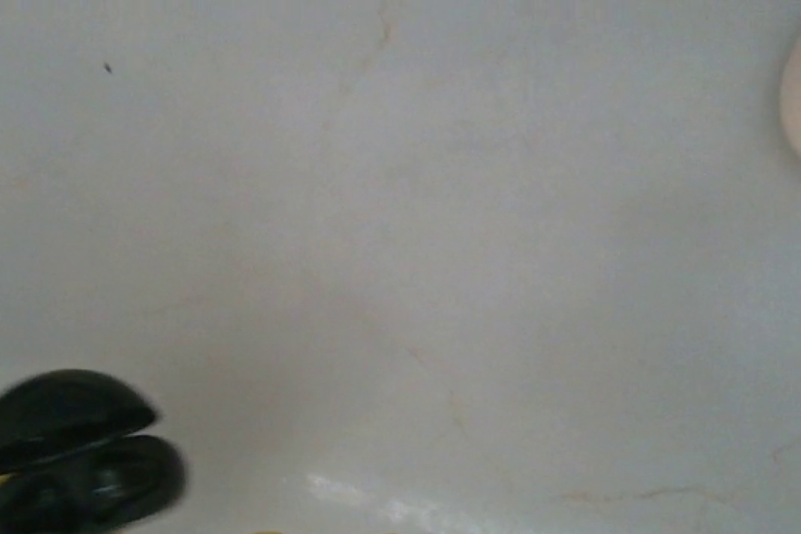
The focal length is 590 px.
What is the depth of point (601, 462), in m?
0.169
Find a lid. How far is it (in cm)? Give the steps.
Location: (59, 415)
Opposite edges: (33, 377), (61, 456)
Span in pixels = sqrt((61 - 33)**2 + (456 - 377)**2) = 84 px
Physical span ~ 2.0 cm
Distance = focal length * physical span / span in pixels = 590 * 2.0 / 84 = 14.0 cm
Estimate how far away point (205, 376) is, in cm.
23.4
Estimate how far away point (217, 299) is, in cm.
22.5
